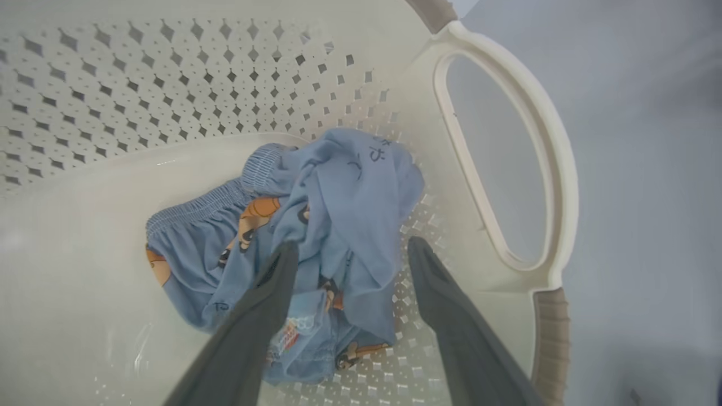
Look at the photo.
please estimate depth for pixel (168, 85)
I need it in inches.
5.1 inches from the camera.
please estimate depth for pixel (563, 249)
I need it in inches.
3.3 inches from the camera.
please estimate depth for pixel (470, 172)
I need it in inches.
4.2 inches from the camera.
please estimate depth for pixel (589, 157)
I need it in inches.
13.9 inches from the camera.
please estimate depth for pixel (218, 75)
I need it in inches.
5.2 inches from the camera.
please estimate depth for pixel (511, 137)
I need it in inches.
12.2 inches from the camera.
